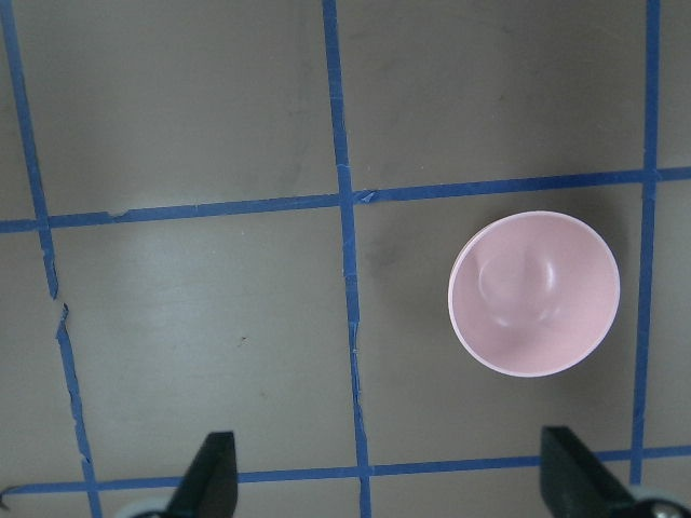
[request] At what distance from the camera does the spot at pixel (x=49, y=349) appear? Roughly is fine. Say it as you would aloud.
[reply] seventeen inches
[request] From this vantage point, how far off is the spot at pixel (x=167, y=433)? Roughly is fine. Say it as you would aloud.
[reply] seventeen inches
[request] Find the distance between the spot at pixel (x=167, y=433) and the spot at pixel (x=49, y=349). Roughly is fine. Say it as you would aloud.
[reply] five inches
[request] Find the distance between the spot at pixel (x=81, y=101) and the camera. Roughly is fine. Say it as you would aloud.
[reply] fifteen inches
